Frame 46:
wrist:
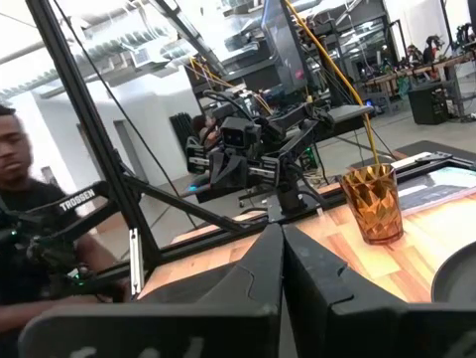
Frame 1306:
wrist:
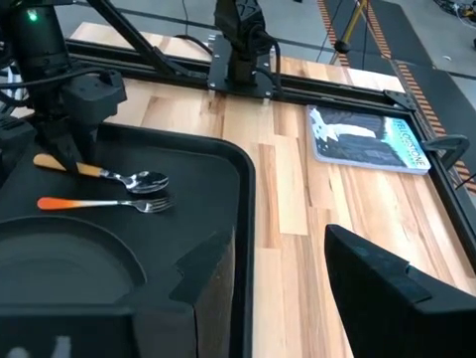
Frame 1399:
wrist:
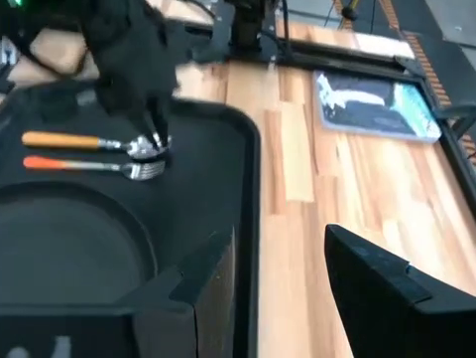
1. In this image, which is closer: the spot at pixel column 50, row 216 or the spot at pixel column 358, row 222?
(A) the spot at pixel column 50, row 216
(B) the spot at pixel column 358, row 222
A
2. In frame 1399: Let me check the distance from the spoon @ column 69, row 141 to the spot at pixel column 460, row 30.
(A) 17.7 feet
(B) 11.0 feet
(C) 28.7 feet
B
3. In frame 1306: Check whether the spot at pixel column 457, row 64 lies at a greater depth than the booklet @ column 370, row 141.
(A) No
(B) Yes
B
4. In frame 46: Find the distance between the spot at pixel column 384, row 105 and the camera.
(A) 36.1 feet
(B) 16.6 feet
B
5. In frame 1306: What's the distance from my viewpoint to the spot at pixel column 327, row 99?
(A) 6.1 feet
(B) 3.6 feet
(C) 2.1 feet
C
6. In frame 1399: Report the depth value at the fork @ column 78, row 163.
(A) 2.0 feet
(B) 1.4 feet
B
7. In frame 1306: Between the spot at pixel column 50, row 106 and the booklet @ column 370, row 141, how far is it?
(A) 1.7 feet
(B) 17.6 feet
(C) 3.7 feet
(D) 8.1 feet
A
